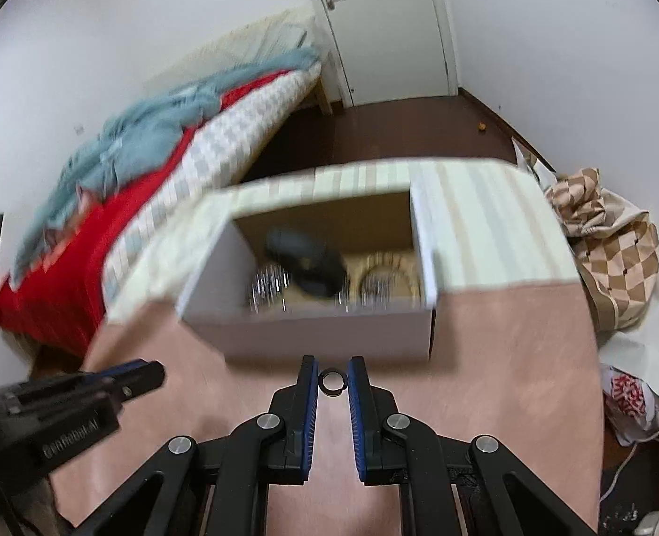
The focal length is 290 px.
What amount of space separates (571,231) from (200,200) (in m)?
0.747

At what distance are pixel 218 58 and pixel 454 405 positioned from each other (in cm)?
247.3

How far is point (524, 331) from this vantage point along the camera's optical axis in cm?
18.6

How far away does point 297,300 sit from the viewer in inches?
10.49

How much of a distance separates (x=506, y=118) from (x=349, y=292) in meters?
1.624

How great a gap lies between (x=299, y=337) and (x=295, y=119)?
237.2cm

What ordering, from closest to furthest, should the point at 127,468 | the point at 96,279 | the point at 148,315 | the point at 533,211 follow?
the point at 127,468 → the point at 533,211 → the point at 148,315 → the point at 96,279

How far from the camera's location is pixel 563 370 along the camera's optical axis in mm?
154

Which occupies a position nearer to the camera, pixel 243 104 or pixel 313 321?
pixel 313 321

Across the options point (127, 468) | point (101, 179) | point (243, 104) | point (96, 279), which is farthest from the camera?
point (243, 104)

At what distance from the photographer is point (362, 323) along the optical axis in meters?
0.168

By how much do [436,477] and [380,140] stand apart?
1647 millimetres

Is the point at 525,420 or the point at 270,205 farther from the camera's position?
the point at 270,205

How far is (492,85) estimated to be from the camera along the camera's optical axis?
1.248 meters

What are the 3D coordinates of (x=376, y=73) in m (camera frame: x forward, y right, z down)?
(1.851, 0.351, -1.512)

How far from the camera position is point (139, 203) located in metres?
0.488

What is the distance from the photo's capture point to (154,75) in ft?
5.703

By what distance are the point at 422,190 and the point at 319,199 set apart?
6.00 inches

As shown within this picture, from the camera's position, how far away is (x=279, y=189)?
41.1cm

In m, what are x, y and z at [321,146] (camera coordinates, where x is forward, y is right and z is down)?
(1.609, -0.049, -0.718)

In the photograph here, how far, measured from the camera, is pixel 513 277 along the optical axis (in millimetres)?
220

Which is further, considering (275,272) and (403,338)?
(275,272)

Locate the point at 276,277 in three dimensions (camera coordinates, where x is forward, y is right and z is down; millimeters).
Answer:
(290, -54, 9)
